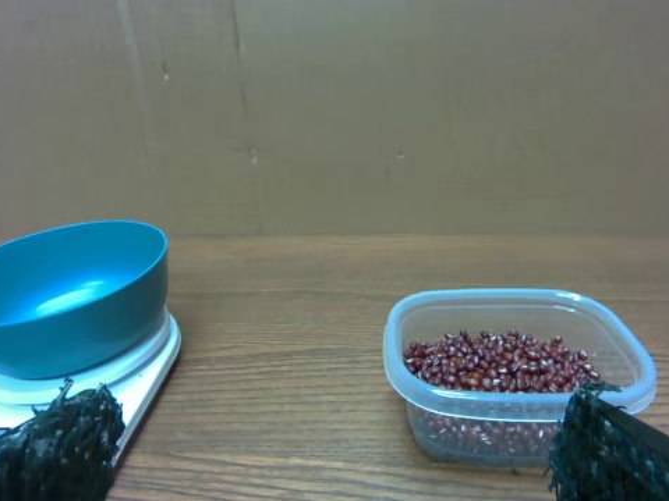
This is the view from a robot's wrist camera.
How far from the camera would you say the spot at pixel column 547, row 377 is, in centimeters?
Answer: 29.4
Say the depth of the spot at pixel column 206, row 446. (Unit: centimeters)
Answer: 31.8
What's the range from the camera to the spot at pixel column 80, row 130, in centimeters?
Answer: 61.2
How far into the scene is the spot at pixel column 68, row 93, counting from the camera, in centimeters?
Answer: 59.1
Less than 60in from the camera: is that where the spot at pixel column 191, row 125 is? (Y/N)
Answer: Y
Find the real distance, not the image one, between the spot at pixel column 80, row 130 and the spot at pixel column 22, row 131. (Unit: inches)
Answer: 3.3
